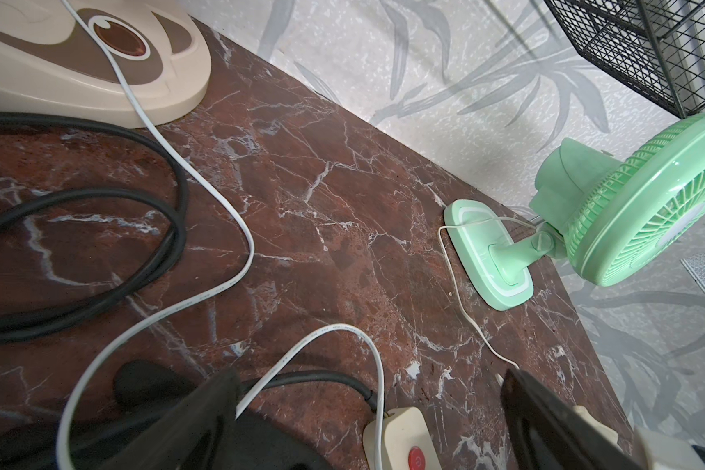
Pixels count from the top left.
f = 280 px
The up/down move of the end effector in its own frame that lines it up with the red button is 15.4 centimetres down.
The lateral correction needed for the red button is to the right.
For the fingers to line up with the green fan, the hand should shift 25.8 centimetres right.
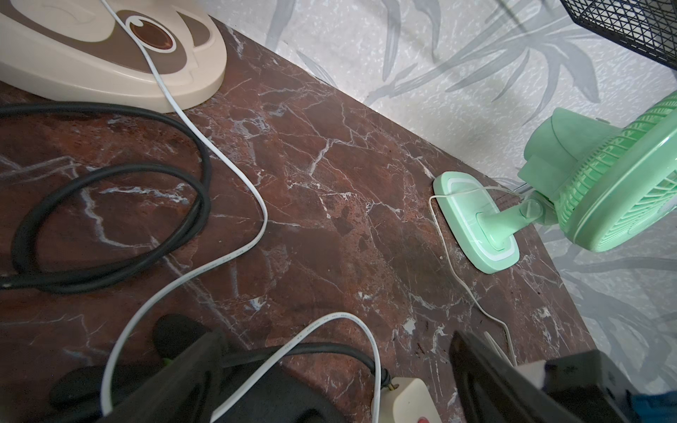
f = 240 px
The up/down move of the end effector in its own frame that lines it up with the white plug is 13.1 centimetres down.
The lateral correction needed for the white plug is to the right.
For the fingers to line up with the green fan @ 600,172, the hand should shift 29.2 centimetres right.
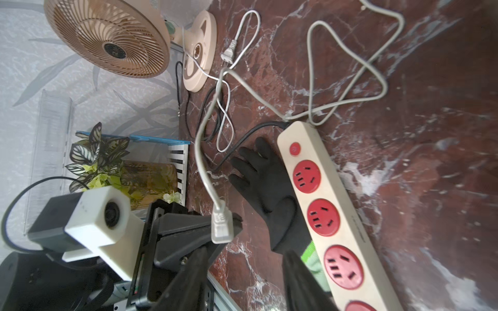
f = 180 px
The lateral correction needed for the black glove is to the right.
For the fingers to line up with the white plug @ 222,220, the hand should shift 1.8 centimetres left.
